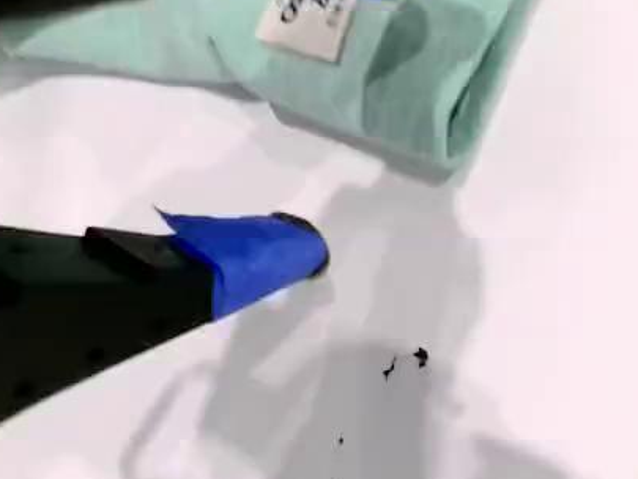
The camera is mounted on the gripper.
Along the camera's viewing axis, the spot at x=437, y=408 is 12.0 centimeters out.
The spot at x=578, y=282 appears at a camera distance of 11.1 centimeters.
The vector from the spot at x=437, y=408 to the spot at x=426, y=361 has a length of 1.0 centimeters.
